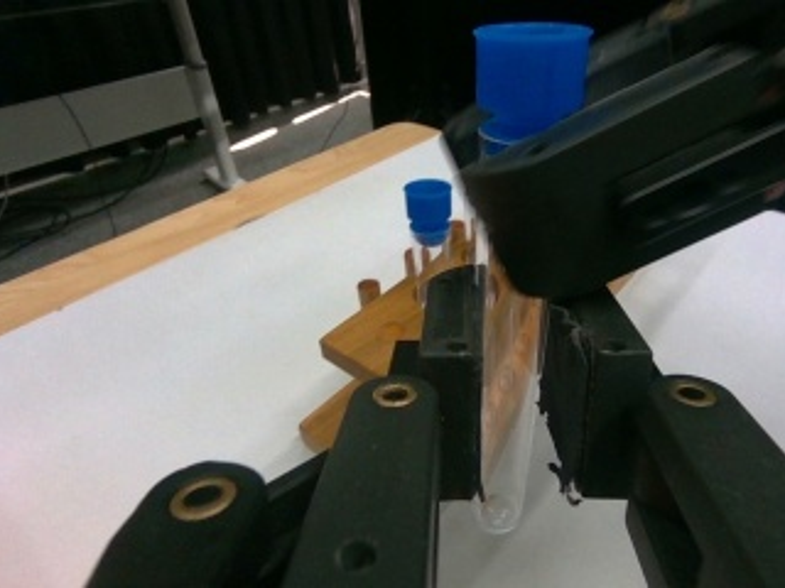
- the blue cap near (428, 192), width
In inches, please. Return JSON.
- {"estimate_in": 0.6}
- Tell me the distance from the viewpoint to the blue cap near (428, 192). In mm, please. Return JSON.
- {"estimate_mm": 180}
